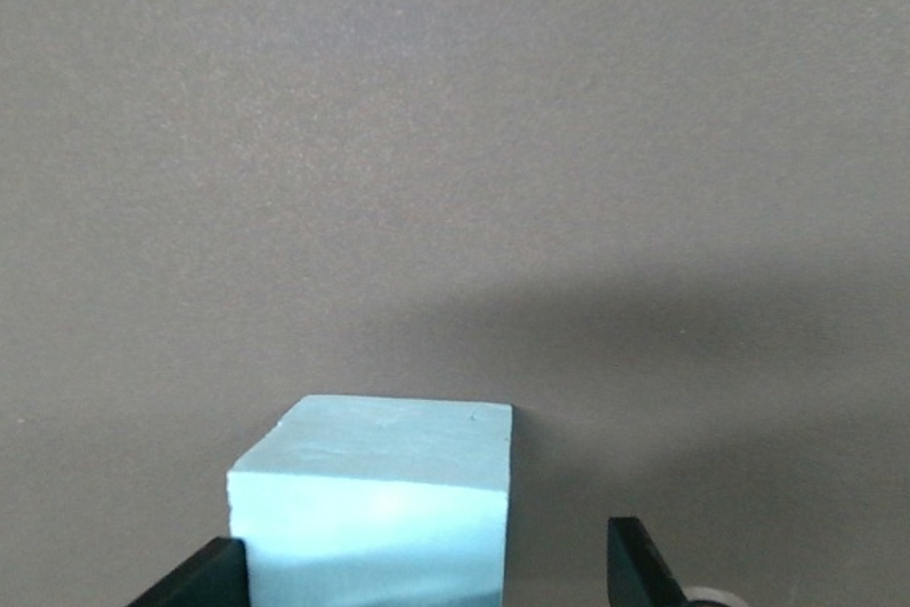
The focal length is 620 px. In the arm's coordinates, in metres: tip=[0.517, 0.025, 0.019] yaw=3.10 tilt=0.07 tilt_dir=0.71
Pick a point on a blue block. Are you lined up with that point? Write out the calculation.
Blue block: at (376, 549)
Where the gripper would land: (429, 560)
Gap right in the picture ~ -0.007 m
Gap up in the picture ~ 0.020 m
Picture right, in the arm's axes = (cos(yaw), sin(yaw)) = (cos(3.10), sin(3.10)) = (-0.999, 0.042)
Picture up, in the arm's axes = (-sin(yaw), cos(yaw)) = (-0.042, -0.999)
Move = gap right * picture right + gap up * picture up = -0.007 * (-0.999, 0.042) + 0.020 * (-0.042, -0.999) = (0.006, -0.020) m
Goal = tip + move = (0.517, 0.025) + (0.006, -0.020) = (0.523, 0.005) m
Distance to move = sqrt(0.006**2 + (-0.020)**2) = 0.021 m
Lined up (within 0.02 m)? 0.021 >= 0.02, so no
